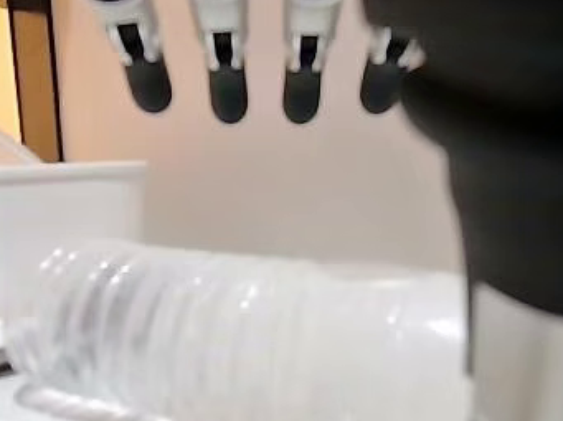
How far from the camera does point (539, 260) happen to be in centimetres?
5.9

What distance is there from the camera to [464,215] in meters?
0.067

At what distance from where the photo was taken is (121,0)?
0.456ft

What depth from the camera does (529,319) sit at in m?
0.062

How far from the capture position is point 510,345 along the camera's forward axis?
0.065 metres

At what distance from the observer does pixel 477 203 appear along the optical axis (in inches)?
2.46

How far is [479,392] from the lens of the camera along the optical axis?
7.2cm

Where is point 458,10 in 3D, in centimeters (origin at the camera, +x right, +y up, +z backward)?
(1.8, 2.0, -5.6)

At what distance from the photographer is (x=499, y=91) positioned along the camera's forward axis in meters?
0.056

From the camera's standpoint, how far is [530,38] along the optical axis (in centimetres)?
5.1
